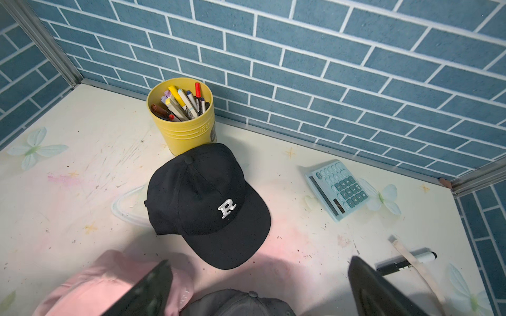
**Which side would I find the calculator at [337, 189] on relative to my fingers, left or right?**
right

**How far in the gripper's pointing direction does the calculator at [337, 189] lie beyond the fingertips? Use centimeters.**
approximately 30.7 cm

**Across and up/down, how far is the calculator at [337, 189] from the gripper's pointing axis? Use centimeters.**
19.9 cm right, 16.1 cm down

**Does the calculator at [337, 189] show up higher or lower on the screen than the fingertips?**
higher

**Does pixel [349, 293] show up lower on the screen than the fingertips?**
yes

